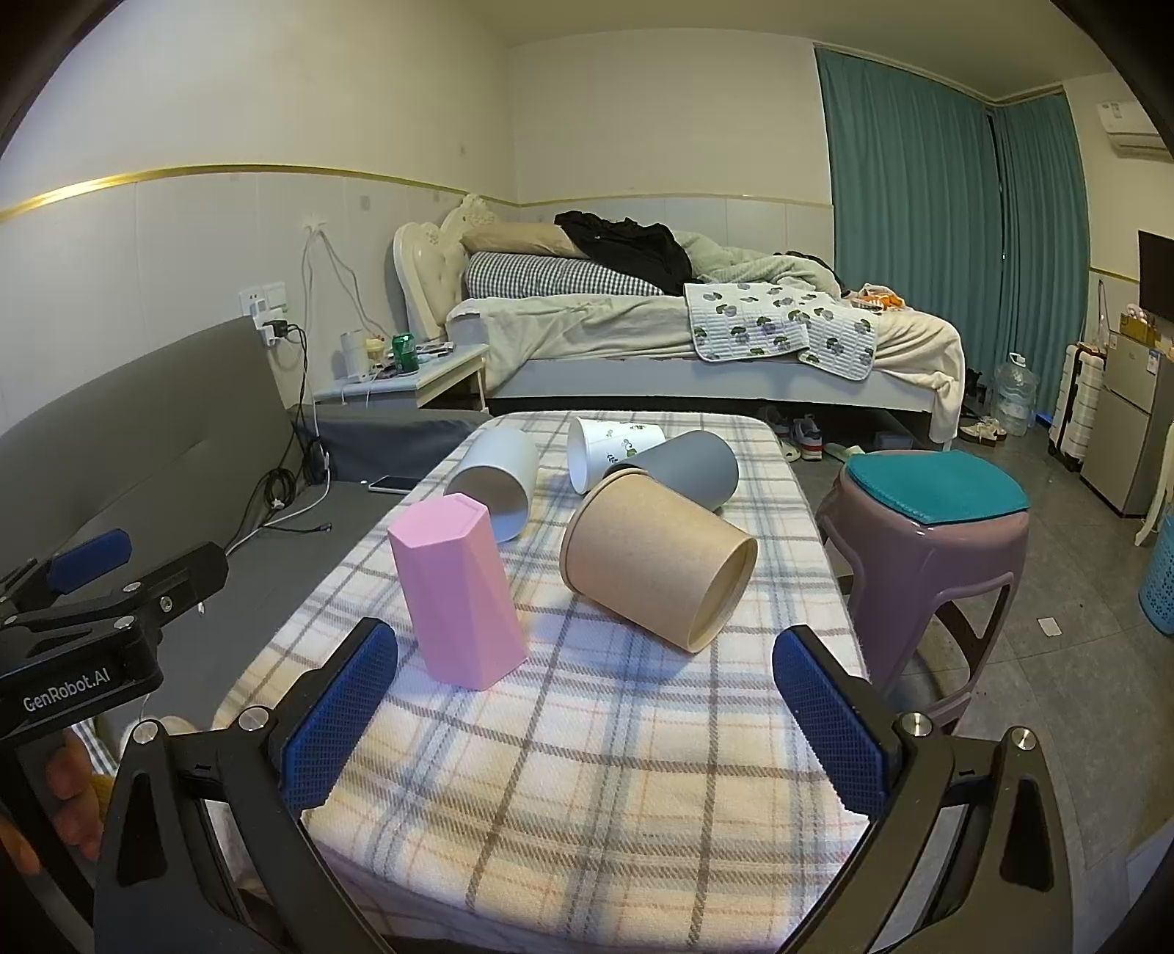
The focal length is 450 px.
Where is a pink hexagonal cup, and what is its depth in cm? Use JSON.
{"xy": [470, 637], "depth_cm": 22.1}
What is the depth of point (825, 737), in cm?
7.3
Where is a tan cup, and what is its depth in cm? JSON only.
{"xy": [642, 551], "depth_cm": 23.5}
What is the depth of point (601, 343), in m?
1.497
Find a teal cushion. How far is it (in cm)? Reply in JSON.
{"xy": [931, 488], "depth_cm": 47.1}
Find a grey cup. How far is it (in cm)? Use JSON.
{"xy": [695, 465], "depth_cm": 33.6}
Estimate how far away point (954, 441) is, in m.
1.692
